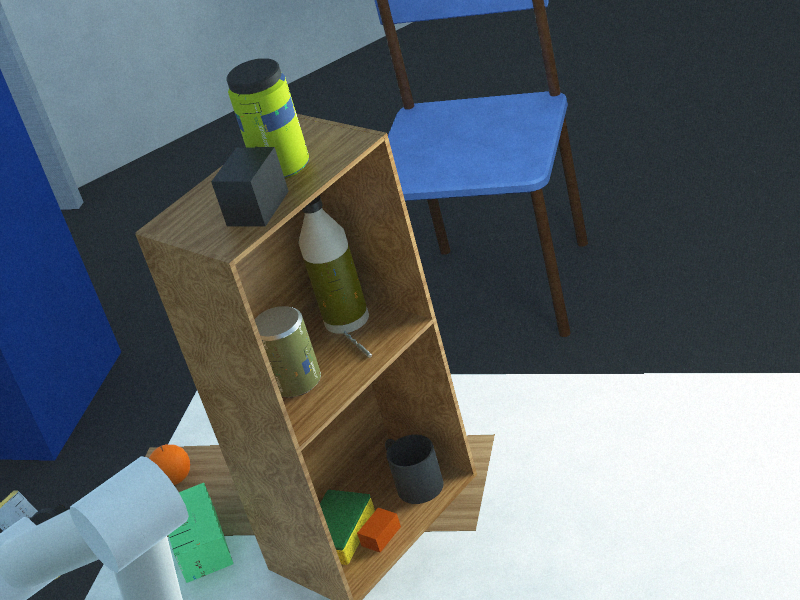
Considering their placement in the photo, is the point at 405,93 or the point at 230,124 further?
the point at 230,124

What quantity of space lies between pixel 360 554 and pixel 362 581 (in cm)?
5.6

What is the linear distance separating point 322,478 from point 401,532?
0.511 feet

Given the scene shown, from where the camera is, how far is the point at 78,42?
461.4 centimetres

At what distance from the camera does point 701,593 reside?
2.02 metres

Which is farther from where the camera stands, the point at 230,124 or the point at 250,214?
the point at 230,124

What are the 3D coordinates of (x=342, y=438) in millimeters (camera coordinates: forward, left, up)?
(2313, 90, -217)

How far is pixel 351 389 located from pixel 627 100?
265.5 centimetres

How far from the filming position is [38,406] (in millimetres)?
3621

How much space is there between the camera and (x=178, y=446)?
2450 mm

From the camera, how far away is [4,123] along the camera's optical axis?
351.0 centimetres

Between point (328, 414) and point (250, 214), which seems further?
point (328, 414)

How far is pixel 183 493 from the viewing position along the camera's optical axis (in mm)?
2340

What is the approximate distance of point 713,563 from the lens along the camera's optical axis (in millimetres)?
2063

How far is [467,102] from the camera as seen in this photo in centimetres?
373.0

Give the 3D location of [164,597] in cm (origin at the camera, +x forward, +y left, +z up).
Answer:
(171.4, 27.3, -34.5)

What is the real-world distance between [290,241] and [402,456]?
0.41 meters
